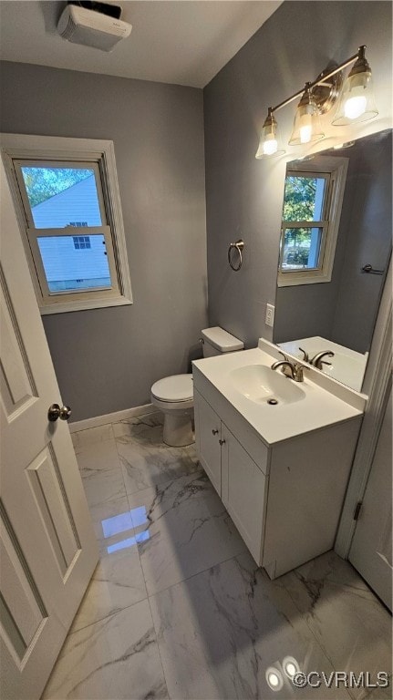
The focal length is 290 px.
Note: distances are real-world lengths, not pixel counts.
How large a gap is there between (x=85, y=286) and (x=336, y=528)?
6.98 feet

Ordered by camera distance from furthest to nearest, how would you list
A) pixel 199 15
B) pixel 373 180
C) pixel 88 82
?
1. pixel 88 82
2. pixel 199 15
3. pixel 373 180

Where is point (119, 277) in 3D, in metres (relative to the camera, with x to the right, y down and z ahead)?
(-0.58, -0.55, 2.18)

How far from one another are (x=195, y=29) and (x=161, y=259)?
1200 millimetres

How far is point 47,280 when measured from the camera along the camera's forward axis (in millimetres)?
2025

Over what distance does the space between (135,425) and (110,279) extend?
120cm

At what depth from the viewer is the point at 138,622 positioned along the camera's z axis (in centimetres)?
118

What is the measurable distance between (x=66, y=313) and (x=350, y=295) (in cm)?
179

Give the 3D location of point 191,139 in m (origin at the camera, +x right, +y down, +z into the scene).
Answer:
(-0.03, -1.46, 2.01)

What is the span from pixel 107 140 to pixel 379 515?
8.04 feet

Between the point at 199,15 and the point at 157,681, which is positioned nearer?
the point at 157,681

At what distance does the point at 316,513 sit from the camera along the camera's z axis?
4.11 feet

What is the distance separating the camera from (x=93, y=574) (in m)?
1.36

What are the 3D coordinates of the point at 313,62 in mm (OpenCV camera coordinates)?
(453, -1116, 1123)

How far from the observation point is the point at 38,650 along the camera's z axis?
967 mm

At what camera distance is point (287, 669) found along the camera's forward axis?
104cm

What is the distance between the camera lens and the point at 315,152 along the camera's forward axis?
1194mm

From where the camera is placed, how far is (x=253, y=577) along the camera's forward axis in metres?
1.32

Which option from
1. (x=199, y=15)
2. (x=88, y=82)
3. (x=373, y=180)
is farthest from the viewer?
(x=88, y=82)

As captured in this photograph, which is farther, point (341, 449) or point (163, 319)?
point (163, 319)

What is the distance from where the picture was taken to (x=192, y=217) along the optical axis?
2.19m

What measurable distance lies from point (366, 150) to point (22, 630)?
193 centimetres
